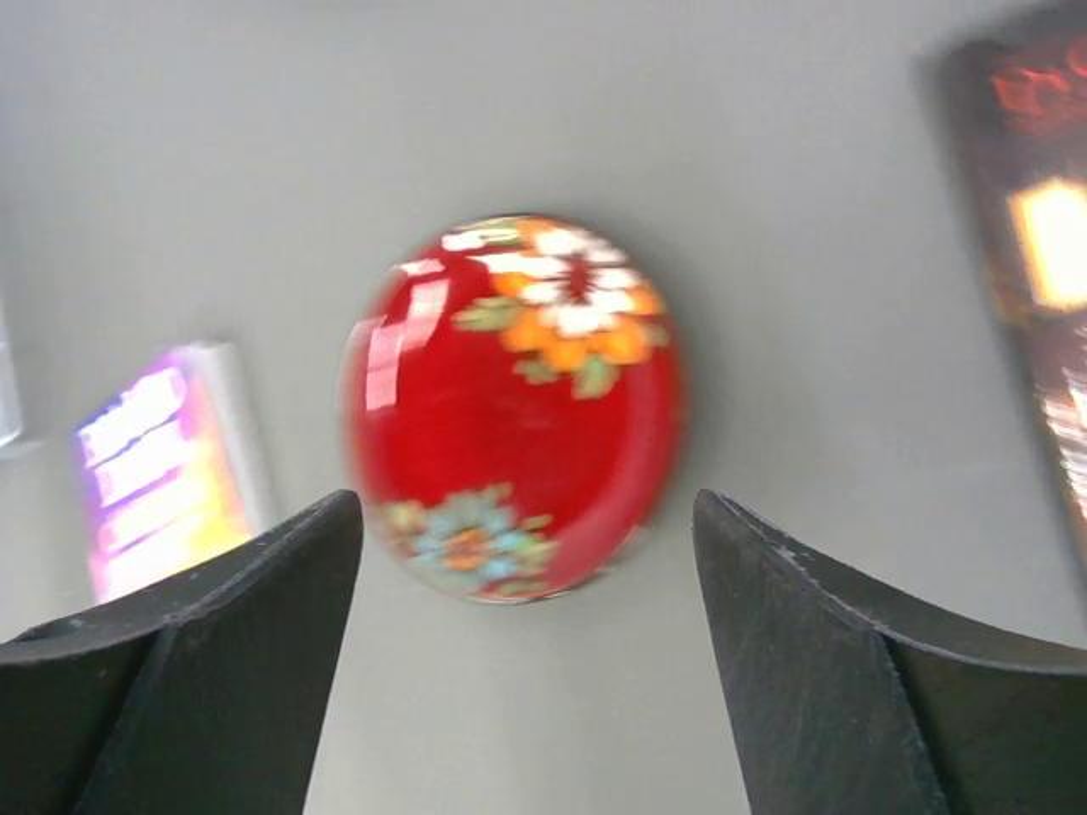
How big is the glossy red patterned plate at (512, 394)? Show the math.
True size ≈ 15.8 cm
Edges: (487, 221), (542, 596)
Apparent size = √((542 - 487)² + (596 - 221)²) = 379 px
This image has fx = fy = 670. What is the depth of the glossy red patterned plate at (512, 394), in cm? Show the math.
Depth = focal length × true size / apparent size = 670 × 15.8 / 379 = 27.9 cm
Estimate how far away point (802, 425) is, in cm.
24.0
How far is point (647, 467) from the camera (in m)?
0.251
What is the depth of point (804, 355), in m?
0.240
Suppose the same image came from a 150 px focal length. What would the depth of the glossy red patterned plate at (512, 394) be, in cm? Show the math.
Depth = focal length × true size / apparent size = 150 × 15.8 / 379 = 6.3 cm
